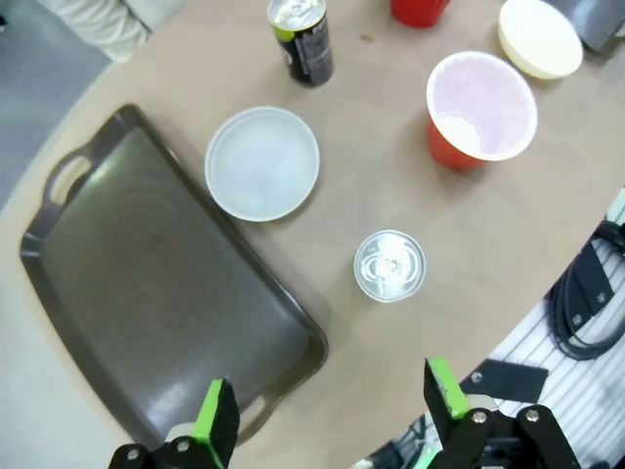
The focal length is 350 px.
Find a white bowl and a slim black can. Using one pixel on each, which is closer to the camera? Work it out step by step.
White bowl: pixel (262, 162), depth ~ 35.1 cm
Slim black can: pixel (304, 37), depth ~ 28.6 cm
Depths: 28.6 < 35.1
Answer: slim black can
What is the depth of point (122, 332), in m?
0.36
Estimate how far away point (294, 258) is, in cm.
36.7
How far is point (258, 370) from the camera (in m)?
0.35
